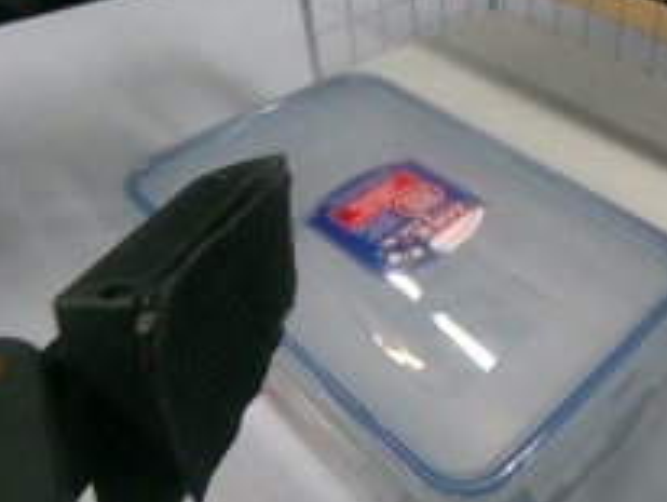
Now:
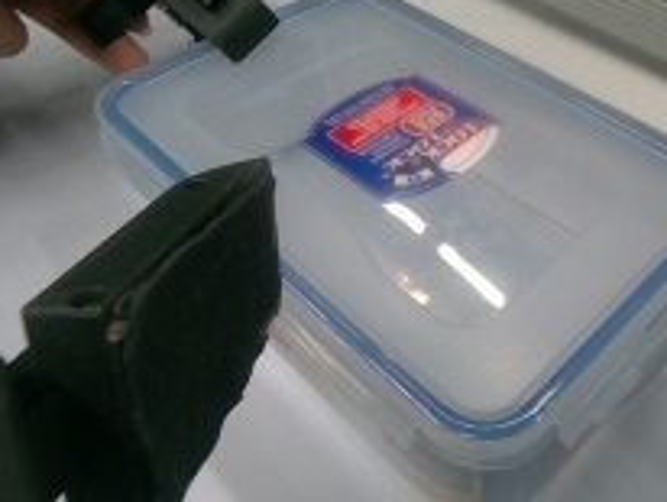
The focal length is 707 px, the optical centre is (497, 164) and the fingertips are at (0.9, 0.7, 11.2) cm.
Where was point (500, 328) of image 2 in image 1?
[482, 395]
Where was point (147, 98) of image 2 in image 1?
[165, 179]
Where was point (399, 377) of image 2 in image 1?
[389, 441]
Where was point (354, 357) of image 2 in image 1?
[348, 422]
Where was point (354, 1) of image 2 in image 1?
[356, 88]
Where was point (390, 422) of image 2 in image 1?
[379, 483]
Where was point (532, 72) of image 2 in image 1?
[517, 156]
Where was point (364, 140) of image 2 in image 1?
[361, 221]
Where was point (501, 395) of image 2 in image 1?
[480, 457]
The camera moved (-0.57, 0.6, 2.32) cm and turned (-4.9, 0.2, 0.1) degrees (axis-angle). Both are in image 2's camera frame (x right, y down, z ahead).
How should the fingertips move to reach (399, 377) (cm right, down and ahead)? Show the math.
Same point in image 1: (389, 441)
Lens distortion: small
Corrected for the turn = (389, 441) rotated by (4.9, -0.2, -0.1) degrees = (390, 374)
Shift in x = 390 − 399 = -9 px, too small to triangulate
Estimated depth ≈ 15.9 cm
Right of the camera = (x − centre x) × depth ÷ focal length = (399 − 497) × 15.9 ÷ 707 = -2.2 cm
Down from the camera = (y − centre y) × depth ÷ focal length = (377 − 164) × 15.9 ÷ 707 = 4.8 cm
From the fingertips = (right, down, depth) − fingertips = (-2.2, 4.8, 15.9) − (0.9, 0.7, 11.2) = (-3.1, 4.1, 4.7) cm
Is that point where the fingertips would close? no
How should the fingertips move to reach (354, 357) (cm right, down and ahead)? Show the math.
Same point in image 1: (348, 422)
Lens distortion: small
Corrected for the turn = (348, 422) rotated by (4.9, -0.2, -0.1) degrees = (350, 356)
Shift in x = 350 − 354 = -4 px, too small to triangulate
Estimated depth ≈ 16.4 cm
Right of the camera = (x − centre x) × depth ÷ focal length = (354 − 497) × 16.4 ÷ 707 = -3.3 cm
Down from the camera = (y − centre y) × depth ÷ focal length = (357 − 164) × 16.4 ÷ 707 = 4.5 cm
From the fingertips = (right, down, depth) − fingertips = (-3.3, 4.5, 16.4) − (0.9, 0.7, 11.2) = (-4.2, 3.8, 5.2) cm
Is that point where the fingertips would close? no
